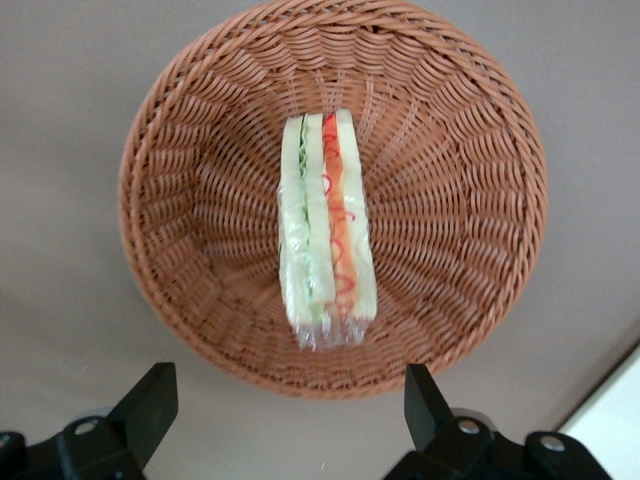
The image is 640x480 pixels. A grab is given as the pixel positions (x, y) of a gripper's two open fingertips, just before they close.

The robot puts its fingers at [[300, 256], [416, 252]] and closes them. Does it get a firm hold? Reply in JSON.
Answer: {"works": false, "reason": "finger_hits_object"}

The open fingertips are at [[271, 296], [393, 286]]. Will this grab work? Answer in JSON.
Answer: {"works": true}

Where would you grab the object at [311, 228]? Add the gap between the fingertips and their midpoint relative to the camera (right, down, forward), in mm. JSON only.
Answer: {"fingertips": [[271, 266], [387, 257]], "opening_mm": 66, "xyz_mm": [3, 10, 221]}

